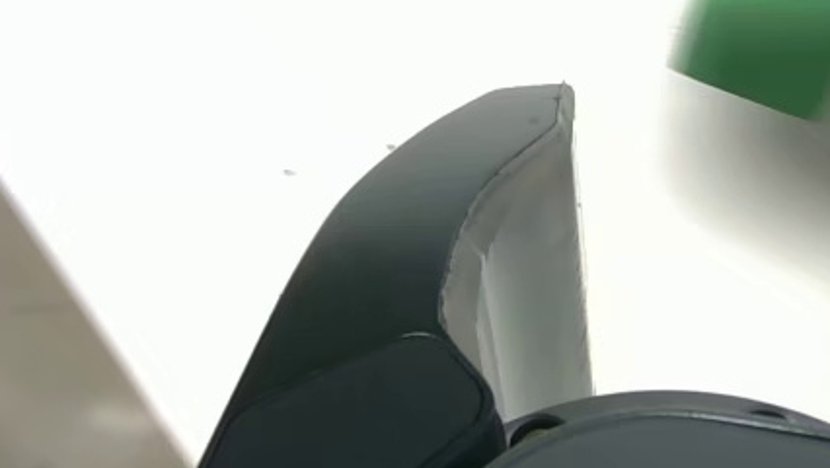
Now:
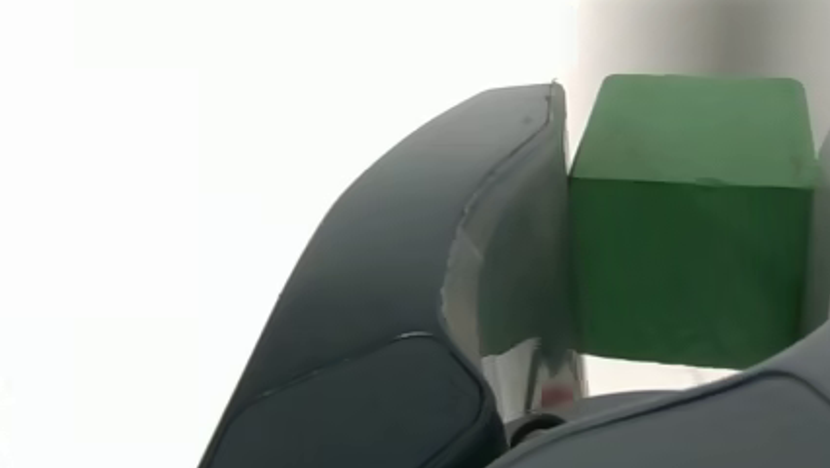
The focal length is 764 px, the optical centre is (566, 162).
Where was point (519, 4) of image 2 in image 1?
[792, 304]
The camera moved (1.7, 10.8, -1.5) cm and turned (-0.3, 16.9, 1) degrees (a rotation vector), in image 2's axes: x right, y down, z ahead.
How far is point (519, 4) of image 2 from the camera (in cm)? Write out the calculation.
In image 1: (792, 304)
Lens distortion: small
Corrected for the turn = (792, 304) rotated by (0.3, -16.9, -1) degrees = (563, 292)
Disparity in y = 292 - 4 = 288 px
Pixels from centre = 292 - 162 = 130 px
Depth = (focal length · move down - pixels from centre · move ahead) / disparity = (764 · 10.8 - 130 · (-1.5)) / 288 = (8251.2 - (-195)) / 288 = 8446.2 / 288 = 29.3 cm
